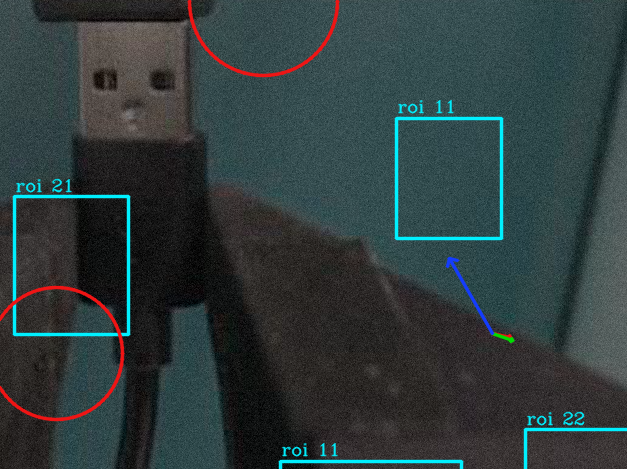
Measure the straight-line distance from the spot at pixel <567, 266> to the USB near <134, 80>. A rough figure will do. 476 mm.
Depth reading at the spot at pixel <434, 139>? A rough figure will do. 519 mm.
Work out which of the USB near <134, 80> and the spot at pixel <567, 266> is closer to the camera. The USB near <134, 80>.
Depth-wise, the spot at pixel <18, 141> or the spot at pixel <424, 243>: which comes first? The spot at pixel <18, 141>.
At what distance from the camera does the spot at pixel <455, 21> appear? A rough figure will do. 523 mm.
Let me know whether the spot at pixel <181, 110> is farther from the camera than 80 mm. Yes.
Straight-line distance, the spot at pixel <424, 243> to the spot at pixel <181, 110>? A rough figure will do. 364 mm.
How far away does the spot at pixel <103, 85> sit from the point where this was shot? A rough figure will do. 161 mm.
